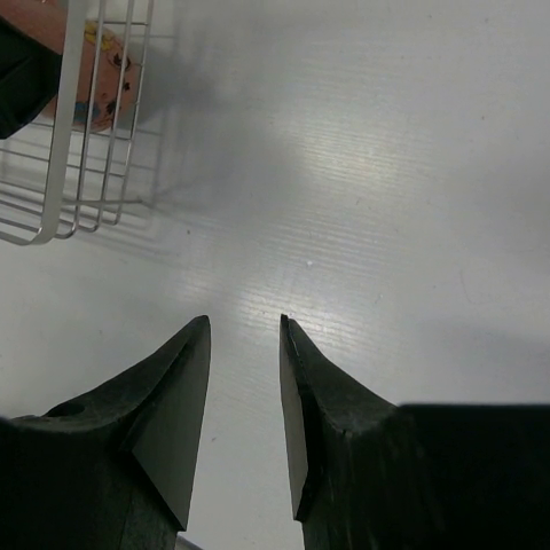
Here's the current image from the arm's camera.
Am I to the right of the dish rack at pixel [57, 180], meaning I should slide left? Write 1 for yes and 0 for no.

1

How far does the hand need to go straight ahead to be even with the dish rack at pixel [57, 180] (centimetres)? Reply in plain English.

In the pointing direction, the distance still to close between the jaws and the dish rack at pixel [57, 180] is 15.1 cm.

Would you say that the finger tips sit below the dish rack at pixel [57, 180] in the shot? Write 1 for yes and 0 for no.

1.

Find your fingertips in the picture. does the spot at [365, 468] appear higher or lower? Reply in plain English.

In the picture, the spot at [365, 468] appears lower than the fingertips.

